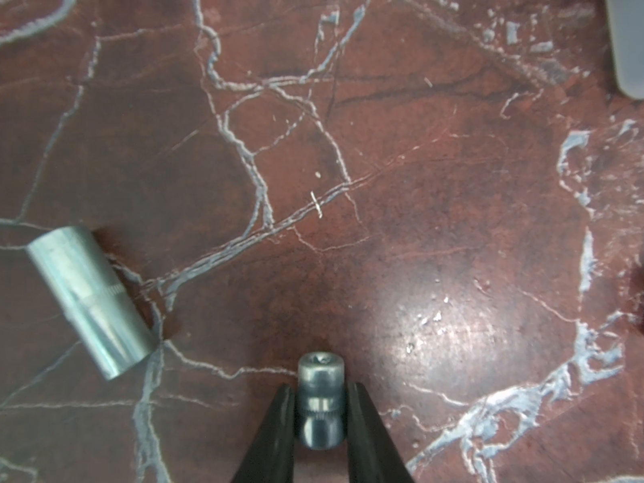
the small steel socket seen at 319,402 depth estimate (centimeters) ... 8.6
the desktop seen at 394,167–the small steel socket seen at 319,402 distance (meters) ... 0.079
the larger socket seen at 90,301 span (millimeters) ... 48
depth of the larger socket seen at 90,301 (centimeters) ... 8.7
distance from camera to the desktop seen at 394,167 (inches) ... 3.9
